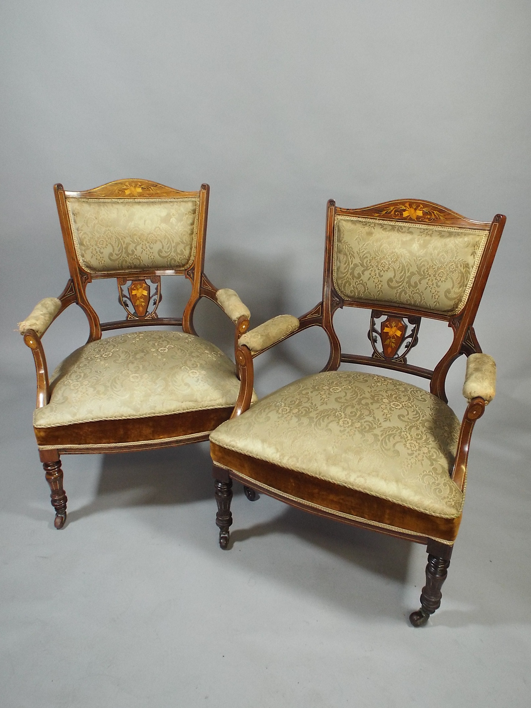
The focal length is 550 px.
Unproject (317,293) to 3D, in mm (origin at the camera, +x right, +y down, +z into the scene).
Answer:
(254, -293, 2670)

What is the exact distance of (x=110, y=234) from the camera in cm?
209

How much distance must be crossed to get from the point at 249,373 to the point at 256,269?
1.08 metres

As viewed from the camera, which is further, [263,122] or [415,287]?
[263,122]

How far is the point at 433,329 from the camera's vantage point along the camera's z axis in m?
2.62

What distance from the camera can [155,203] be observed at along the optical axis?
2117 millimetres

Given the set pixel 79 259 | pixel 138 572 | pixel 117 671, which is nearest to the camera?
pixel 117 671

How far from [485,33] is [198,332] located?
71.6 inches

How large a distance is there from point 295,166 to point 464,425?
1504 millimetres

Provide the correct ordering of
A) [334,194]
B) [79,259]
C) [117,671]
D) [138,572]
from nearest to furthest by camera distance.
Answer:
[117,671] < [138,572] < [79,259] < [334,194]

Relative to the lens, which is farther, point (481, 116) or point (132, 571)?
point (481, 116)

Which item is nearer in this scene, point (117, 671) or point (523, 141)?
point (117, 671)

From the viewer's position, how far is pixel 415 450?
1.47m

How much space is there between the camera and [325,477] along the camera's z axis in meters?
1.47

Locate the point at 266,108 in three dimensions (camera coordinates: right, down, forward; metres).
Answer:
(0.01, -1.08, 2.40)

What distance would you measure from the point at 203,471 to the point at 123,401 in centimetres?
64

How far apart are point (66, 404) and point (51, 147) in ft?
4.80

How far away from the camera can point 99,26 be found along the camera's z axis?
2.37m

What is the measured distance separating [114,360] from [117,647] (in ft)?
2.87

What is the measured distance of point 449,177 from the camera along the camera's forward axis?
234cm

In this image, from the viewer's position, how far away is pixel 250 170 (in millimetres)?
2516

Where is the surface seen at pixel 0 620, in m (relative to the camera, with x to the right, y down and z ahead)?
(-0.76, 0.76, 1.56)

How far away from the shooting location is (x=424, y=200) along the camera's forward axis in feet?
6.36
